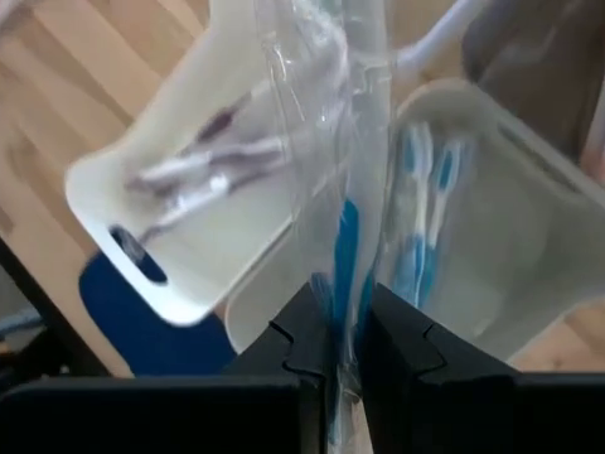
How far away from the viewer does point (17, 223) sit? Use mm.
Approx. 401 mm.
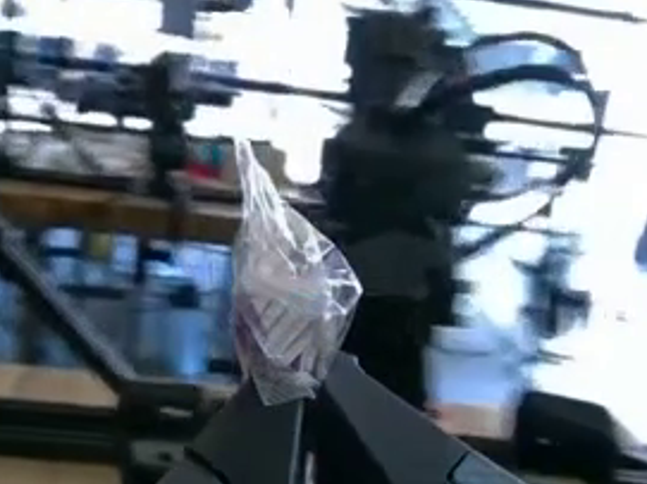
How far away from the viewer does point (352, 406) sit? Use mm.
Approx. 88 mm.
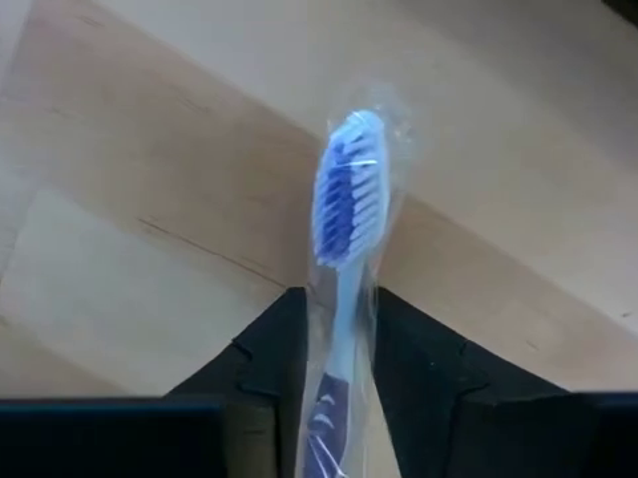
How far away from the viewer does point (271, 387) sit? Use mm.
Approx. 61 mm.
